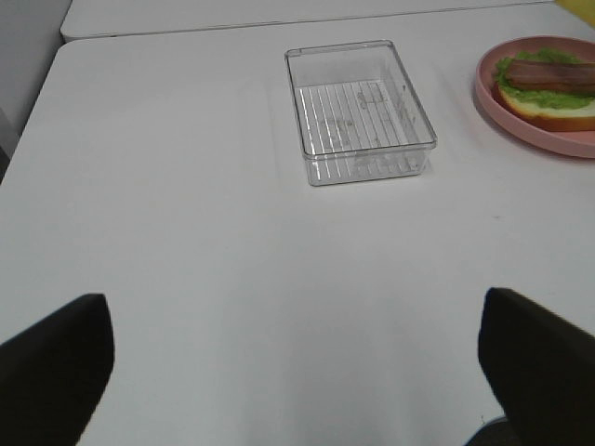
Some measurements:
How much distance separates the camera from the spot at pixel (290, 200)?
Seen from the camera, the spot at pixel (290, 200) lies at a depth of 18.5 inches.
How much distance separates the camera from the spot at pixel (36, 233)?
Seen from the camera, the spot at pixel (36, 233) lies at a depth of 17.7 inches.
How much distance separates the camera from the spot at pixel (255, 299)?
Seen from the camera, the spot at pixel (255, 299) lies at a depth of 15.6 inches.
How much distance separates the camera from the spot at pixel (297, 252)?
Seen from the camera, the spot at pixel (297, 252) lies at a depth of 16.8 inches.
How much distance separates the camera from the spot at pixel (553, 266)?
Seen from the camera, the spot at pixel (553, 266) lies at a depth of 16.1 inches.
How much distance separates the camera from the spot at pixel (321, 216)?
Seen from the camera, the spot at pixel (321, 216) lies at a depth of 17.9 inches.
